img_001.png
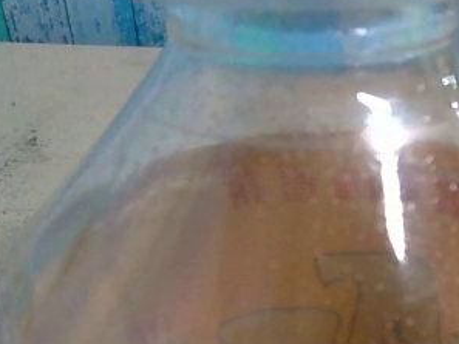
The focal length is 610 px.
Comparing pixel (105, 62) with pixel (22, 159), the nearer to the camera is pixel (22, 159).
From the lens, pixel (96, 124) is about 466 mm away.
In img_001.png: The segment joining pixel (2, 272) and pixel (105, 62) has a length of 337 mm.
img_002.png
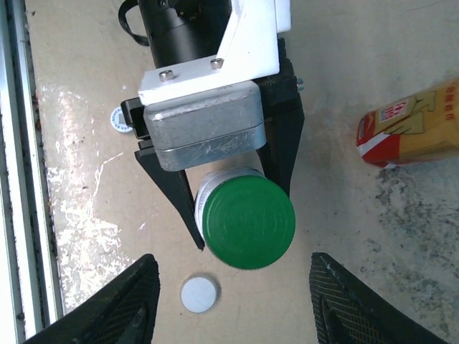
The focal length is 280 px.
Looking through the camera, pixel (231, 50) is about 96 mm away.
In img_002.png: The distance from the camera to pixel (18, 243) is 287 mm.
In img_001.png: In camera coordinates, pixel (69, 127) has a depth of 462 mm.
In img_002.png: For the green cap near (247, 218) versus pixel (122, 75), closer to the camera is the green cap near (247, 218).
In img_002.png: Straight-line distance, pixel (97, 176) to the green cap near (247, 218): 245 mm.
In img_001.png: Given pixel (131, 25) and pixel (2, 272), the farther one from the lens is pixel (131, 25).
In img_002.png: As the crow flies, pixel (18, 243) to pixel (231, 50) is 313 mm.
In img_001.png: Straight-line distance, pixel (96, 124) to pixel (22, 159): 68 mm.
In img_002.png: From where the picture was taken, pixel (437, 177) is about 357 mm away.
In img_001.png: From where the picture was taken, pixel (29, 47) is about 664 mm away.
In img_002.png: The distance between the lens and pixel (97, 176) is 302 mm.
